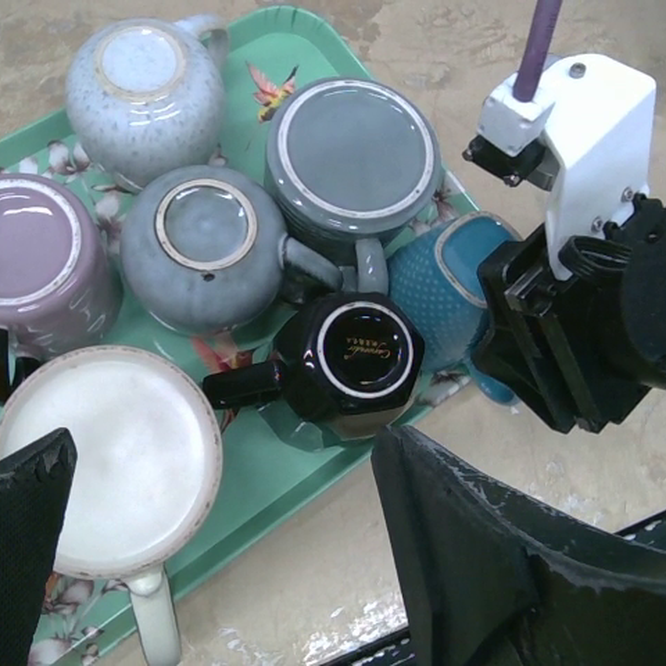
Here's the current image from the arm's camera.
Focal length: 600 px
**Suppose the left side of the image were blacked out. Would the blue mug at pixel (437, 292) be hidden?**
No.

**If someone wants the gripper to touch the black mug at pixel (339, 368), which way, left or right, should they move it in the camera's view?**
Right.

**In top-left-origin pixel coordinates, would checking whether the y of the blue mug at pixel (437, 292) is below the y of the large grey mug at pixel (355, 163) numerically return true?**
No.

